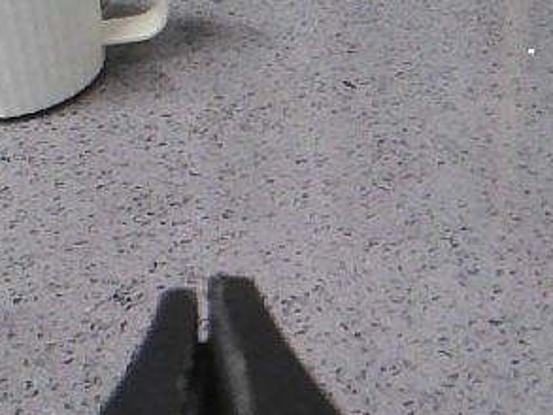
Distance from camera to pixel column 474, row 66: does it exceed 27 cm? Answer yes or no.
yes
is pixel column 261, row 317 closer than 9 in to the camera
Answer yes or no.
yes
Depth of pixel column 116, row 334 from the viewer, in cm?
25.3 cm
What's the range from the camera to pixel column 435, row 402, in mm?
234 mm
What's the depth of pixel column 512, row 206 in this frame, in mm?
291 mm
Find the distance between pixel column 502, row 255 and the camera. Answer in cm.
27.4 cm
